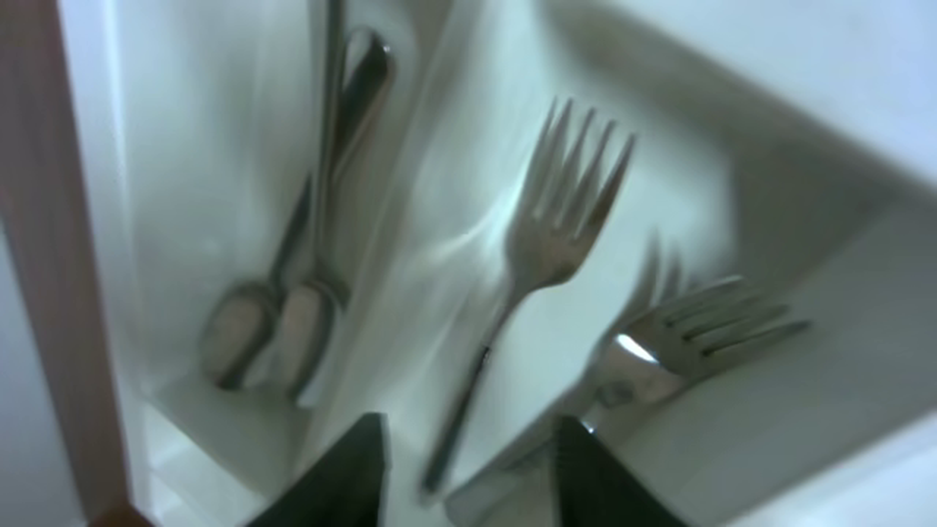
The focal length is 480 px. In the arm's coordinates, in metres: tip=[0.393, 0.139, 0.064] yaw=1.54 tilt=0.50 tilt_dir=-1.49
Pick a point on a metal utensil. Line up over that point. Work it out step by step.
Metal utensil: pixel (564, 205)
Where the gripper would land: (569, 284)
Gap right in the picture ≈ -0.004 m
Gap up in the picture ≈ 0.026 m
Picture right, in the arm's axes = (cos(yaw), sin(yaw)) = (cos(1.54), sin(1.54)) = (0.031, 1.000)
Picture up, in the arm's axes = (-sin(yaw), cos(yaw)) = (-1.000, 0.031)
Move = gap right · picture right + gap up · picture up = -0.004 · (0.031, 1.000) + 0.026 · (-1.000, 0.031) = (-0.026, -0.003) m
Target = tip + move = (0.393, 0.139) + (-0.026, -0.003) = (0.367, 0.136) m
Distance to move = √((-0.026)² + (-0.003)²) = 0.026 m
Lined up already (within 0.02 m)? 0.026 ≥ 0.02, so no
